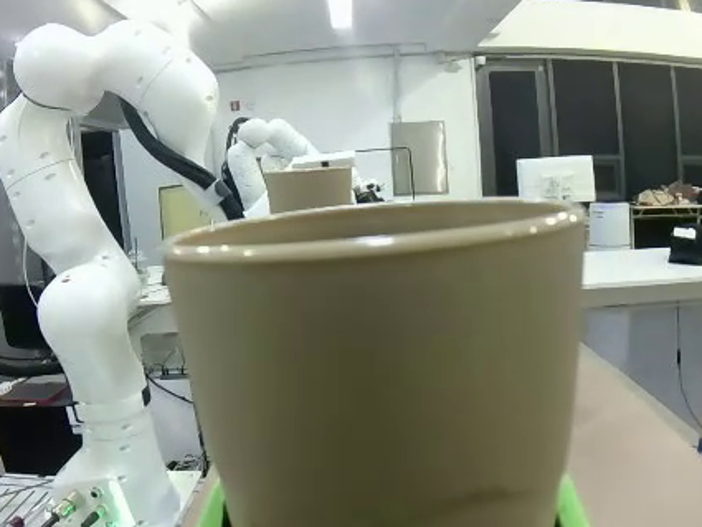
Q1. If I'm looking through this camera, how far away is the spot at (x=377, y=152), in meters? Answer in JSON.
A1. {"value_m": 5.723}

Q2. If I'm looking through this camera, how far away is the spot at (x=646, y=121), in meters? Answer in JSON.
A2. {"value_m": 5.511}

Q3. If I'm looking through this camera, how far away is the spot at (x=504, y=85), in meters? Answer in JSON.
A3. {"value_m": 5.603}

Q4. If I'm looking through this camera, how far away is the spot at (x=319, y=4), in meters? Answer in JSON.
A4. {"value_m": 4.210}

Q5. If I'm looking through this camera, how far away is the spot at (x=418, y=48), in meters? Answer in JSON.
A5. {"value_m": 5.576}

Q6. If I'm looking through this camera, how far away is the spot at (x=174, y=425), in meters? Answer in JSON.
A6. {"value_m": 2.266}

